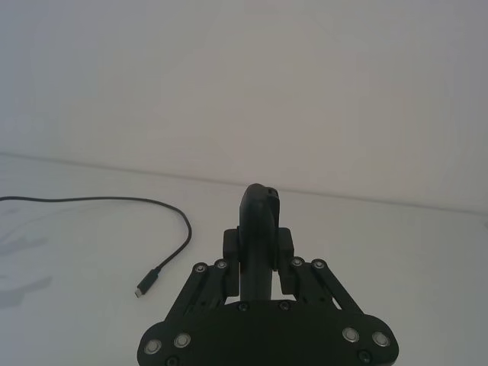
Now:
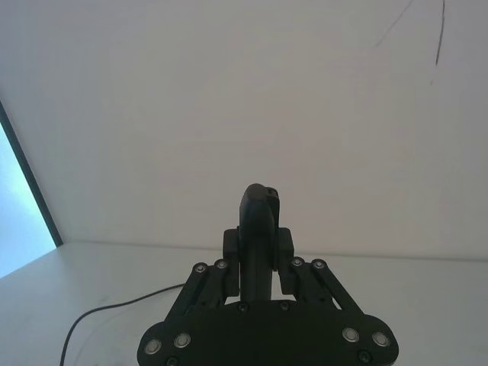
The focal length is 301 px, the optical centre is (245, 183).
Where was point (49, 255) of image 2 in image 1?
out of view
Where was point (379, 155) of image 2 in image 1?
[354, 89]
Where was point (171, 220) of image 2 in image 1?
[109, 133]
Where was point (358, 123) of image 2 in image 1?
[342, 49]
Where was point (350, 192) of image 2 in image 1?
[316, 125]
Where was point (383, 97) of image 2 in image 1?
[373, 25]
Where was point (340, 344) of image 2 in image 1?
on the gripper
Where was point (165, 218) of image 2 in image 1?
[102, 129]
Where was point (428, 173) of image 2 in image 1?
[394, 116]
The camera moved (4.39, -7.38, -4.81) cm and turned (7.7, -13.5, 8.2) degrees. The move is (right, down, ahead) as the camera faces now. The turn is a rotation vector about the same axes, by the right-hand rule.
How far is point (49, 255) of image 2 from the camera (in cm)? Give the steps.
Match in image 1: out of view, so can't triangulate
Depth by eye ≈ 74.8 cm
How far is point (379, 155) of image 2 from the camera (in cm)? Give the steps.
Match in image 1: (354, 89)
Lens distortion: small
With the camera's turn undone = (354, 89) rotated by (-7.7, 13.5, -8.2) degrees = (423, 103)
Parallax in y = 103 - 155 = -52 px
Pixels from centre = 103 - 183 = -80 px
Depth = (focal length × move down - pixels from centre × move ahead) / parallax = (301 × (-7.38) - (-80) × (-4.81)) / (-52) = (-2221.38 - 384.8) / (-52) = -2606.18 / (-52) = 50.1 cm
